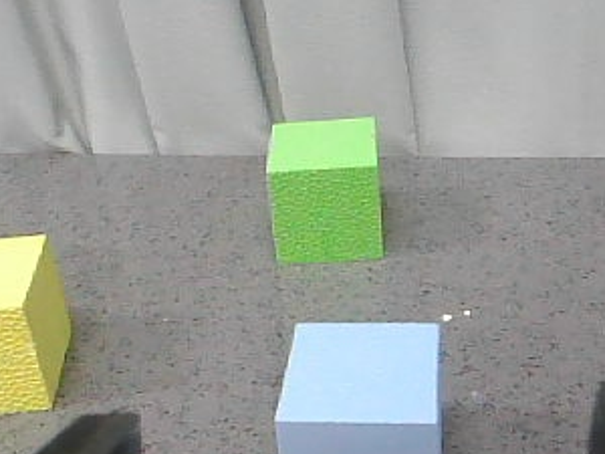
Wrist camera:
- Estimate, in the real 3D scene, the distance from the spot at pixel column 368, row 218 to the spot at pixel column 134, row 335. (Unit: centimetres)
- The segment joining the spot at pixel column 368, row 218 and the spot at pixel column 134, row 335 has a length of 14.0cm.
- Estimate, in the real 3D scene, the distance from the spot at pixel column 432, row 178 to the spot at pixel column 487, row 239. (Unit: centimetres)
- The segment joining the spot at pixel column 432, row 178 and the spot at pixel column 487, row 239 has a length of 8.0cm.
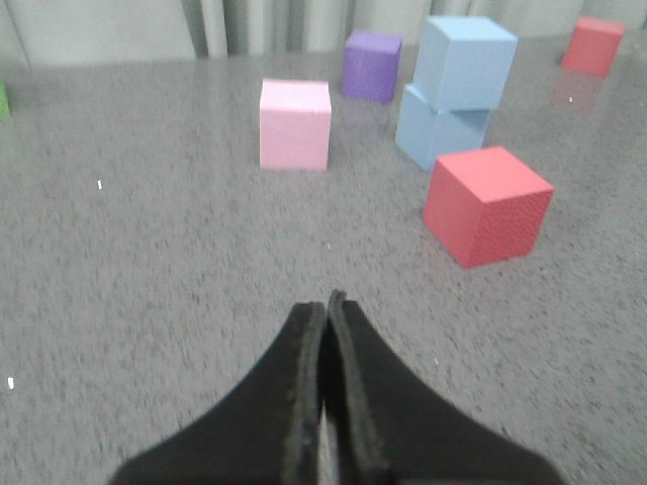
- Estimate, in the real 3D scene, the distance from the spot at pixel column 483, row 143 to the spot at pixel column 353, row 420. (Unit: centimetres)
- The segment joining the spot at pixel column 483, row 143 and the spot at pixel column 353, row 420 has a length of 49.3cm.
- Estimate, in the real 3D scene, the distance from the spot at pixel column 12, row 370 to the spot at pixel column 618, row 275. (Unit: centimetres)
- The segment joining the spot at pixel column 12, row 370 and the spot at pixel column 618, row 275 has a length of 40.3cm.
